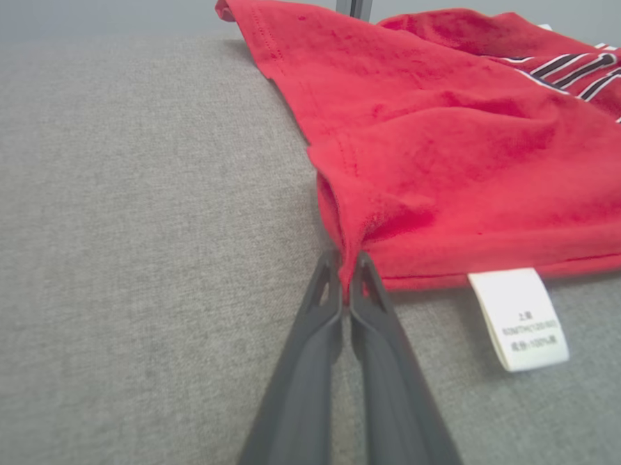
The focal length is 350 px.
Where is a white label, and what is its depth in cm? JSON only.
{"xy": [510, 291], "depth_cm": 10.9}
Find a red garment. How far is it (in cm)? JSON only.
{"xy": [510, 153], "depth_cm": 16.4}
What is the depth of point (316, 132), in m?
0.17
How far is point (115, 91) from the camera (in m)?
0.19
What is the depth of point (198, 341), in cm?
10.3
